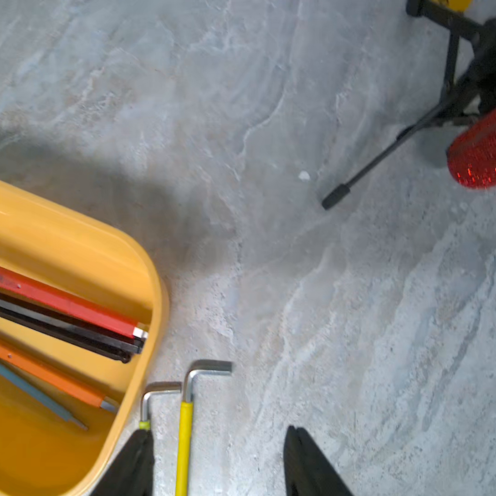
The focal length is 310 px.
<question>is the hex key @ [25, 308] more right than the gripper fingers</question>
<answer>No</answer>
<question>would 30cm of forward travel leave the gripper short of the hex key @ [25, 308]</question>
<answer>No</answer>
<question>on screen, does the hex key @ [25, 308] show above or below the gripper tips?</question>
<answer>Above</answer>
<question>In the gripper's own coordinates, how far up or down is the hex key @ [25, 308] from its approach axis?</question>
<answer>Down 4.7cm</answer>
